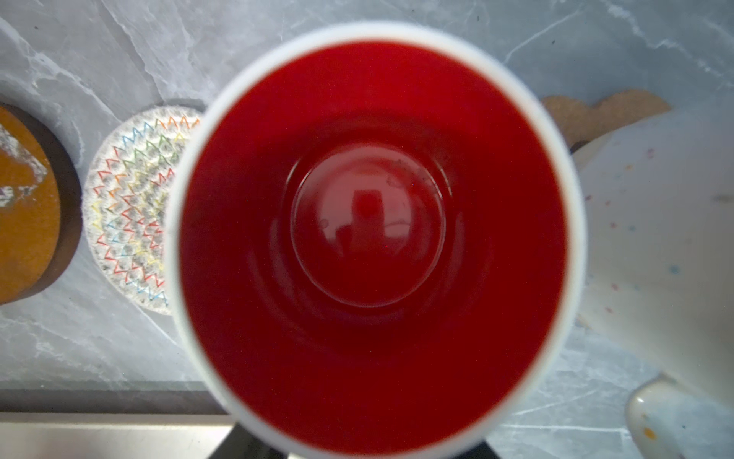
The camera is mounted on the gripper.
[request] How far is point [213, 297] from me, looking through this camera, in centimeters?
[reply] ~6.1 cm.
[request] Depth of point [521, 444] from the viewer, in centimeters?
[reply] ~15.1 cm.
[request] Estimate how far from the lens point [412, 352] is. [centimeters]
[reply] ~8.5 cm.
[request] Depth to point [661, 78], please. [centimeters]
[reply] ~13.4 cm.
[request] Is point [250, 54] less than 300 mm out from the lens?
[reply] Yes.
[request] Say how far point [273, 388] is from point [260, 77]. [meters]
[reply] ~0.065 m.
